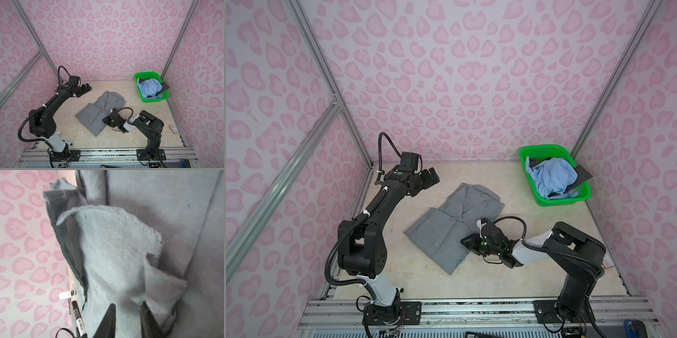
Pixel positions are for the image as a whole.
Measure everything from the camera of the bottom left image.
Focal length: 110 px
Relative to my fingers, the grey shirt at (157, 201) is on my right.
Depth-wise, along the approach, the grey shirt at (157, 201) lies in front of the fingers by 12 mm.
